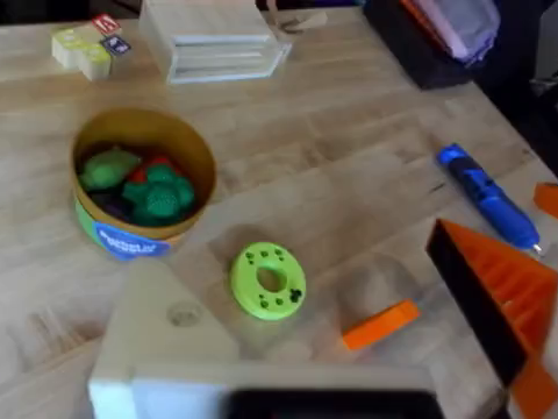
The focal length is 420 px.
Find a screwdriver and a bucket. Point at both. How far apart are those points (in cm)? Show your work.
Screwdriver: pixel (510, 221), depth ≈ 67.4 cm
Bucket: pixel (151, 133), depth ≈ 45.1 cm
Offset in the image plane ≈ 53.6 cm
Depth offset = 67.4 - 45.1 = 22.3 cm
Total distance = √(offset in the image plane² + depth offset²) = √(53.6² + 22.3²) = 58.1 cm
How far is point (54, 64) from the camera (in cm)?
53.8
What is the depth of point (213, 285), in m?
0.471
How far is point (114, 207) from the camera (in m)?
0.391
